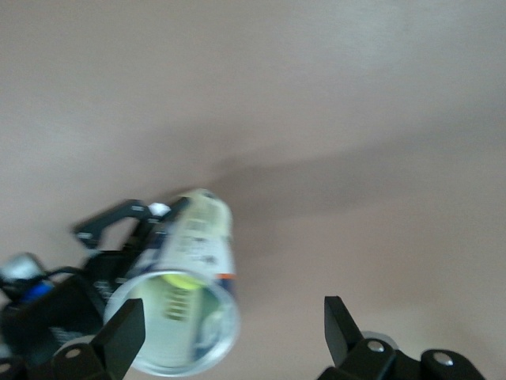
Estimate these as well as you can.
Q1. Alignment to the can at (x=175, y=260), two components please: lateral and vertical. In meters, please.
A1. 0.042 m left and 0.009 m up.

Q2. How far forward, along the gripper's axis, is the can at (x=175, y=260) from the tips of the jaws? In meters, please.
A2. Roughly 0.041 m.

